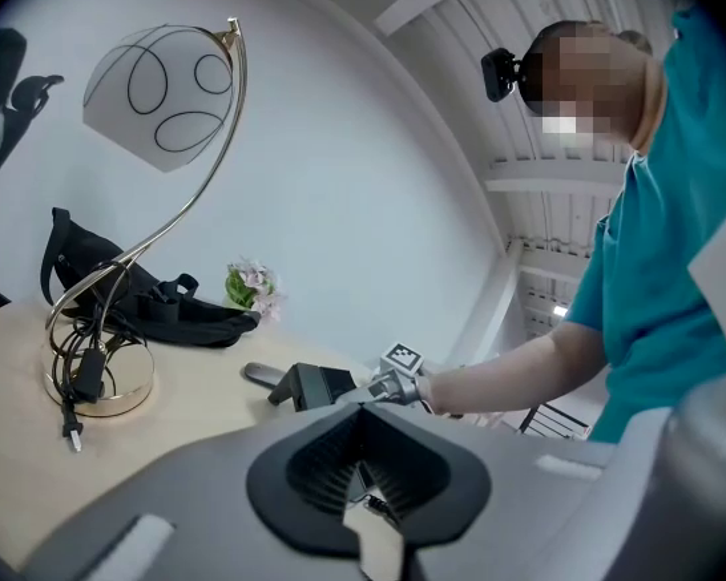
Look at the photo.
Which is the more distant of the spot at pixel [387, 210] and the spot at pixel [258, 294]? The spot at pixel [387, 210] is the more distant one.
What's the range from the camera to the spot at pixel [439, 267]? Round it. I'd say 1.9 m.
Work out how far the spot at pixel [346, 350] is from the camera's viewpoint. Round it. 1.5 m or so.
